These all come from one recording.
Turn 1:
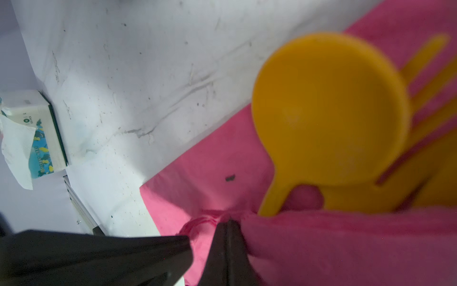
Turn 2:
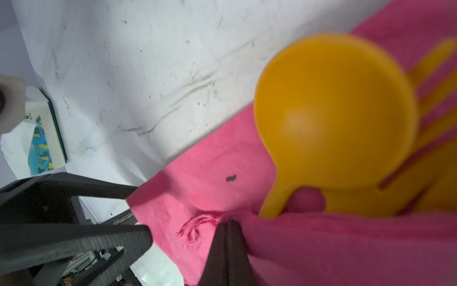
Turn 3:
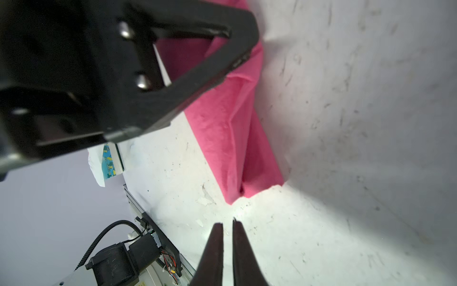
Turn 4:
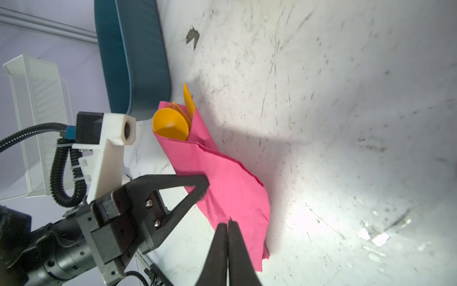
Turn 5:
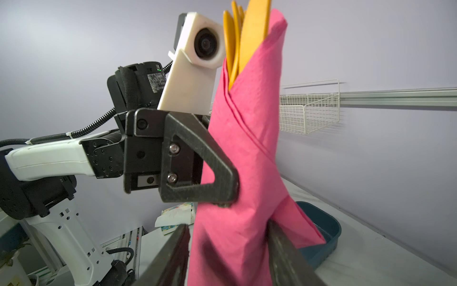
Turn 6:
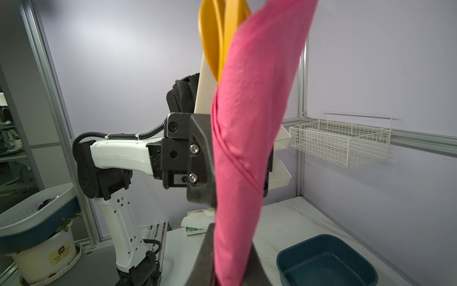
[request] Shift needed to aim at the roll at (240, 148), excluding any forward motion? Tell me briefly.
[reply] 0.6 cm right and 6.1 cm up, roughly.
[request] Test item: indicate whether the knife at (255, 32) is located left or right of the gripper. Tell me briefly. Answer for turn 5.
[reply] For the knife at (255, 32), it's right.
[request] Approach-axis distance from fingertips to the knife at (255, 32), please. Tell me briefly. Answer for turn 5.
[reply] Around 2.0 cm forward.
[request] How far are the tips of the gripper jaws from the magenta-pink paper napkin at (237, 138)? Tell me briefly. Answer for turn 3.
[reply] It measures 5.1 cm.
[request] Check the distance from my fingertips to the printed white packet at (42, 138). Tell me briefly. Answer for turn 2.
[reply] 40.6 cm away.
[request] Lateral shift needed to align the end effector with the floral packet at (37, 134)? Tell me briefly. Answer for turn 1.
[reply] 34.0 cm left to line up with the floral packet at (37, 134).
